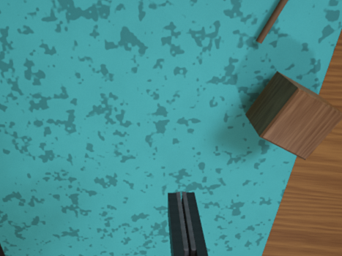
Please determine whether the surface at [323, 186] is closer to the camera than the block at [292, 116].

No.

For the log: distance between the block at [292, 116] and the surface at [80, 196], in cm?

16.8 cm.

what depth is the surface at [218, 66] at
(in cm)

20.2 cm.

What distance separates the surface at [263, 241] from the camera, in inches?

10.8 in.

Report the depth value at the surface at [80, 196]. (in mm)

244 mm.

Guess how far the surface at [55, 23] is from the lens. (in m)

0.184 m.

